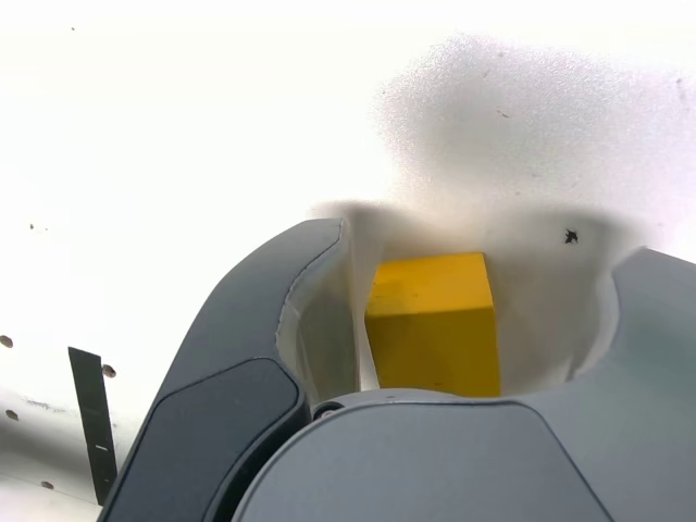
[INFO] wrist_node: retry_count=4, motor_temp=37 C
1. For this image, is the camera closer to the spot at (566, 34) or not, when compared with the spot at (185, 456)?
no
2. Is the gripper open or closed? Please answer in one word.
Open
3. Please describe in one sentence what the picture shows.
The picture shows a yellow block on a white, slightly marked surface between the grey fingers of a gripper, with a dark strip and several small holes at the lower left.
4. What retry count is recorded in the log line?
The recorded retry count is 4.
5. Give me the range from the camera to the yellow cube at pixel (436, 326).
12.9 centimetres
